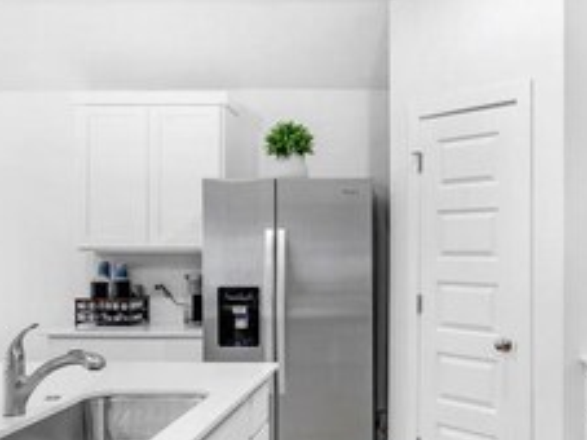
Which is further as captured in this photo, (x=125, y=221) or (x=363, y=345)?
(x=125, y=221)

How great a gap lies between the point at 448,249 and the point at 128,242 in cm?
215

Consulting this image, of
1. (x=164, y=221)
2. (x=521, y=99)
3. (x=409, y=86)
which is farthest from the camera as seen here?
(x=164, y=221)

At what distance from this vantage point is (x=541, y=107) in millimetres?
3277

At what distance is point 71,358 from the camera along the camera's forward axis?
218 centimetres

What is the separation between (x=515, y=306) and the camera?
3.34m

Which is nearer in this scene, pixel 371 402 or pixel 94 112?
pixel 371 402

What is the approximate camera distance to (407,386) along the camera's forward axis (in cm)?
391

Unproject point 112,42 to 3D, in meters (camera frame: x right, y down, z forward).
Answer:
(-1.08, -1.09, 5.00)

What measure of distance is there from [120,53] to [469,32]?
238cm

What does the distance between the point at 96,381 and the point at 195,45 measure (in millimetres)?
2775

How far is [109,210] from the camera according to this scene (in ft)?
16.2

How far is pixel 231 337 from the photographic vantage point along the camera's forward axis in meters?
4.28

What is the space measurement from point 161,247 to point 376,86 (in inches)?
67.2

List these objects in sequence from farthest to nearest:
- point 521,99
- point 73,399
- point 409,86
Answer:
point 409,86 → point 521,99 → point 73,399

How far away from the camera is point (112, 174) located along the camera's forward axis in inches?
194

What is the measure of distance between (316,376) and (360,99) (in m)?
1.90

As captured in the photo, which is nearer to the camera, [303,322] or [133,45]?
[303,322]

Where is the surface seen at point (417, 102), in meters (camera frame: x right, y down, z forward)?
(0.65, -0.61, 3.89)

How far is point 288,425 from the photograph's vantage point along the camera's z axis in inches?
163

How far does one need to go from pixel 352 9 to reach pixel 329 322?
1807 mm

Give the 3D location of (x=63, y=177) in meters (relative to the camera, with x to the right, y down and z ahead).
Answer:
(-1.49, -0.28, 5.42)

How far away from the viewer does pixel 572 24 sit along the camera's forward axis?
3.20 m
